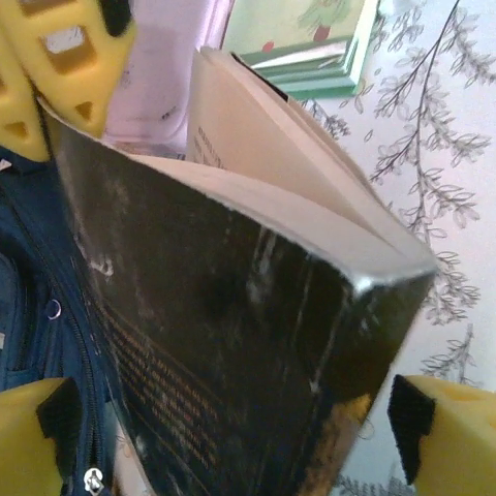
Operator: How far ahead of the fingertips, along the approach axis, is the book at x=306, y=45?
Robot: 0.156 m.
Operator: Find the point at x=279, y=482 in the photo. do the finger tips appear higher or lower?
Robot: Higher.
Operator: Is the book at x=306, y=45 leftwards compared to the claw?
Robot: No.
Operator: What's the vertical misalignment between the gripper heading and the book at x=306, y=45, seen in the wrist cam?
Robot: Up: 0.076 m.
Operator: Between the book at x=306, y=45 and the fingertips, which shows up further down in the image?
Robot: The fingertips.
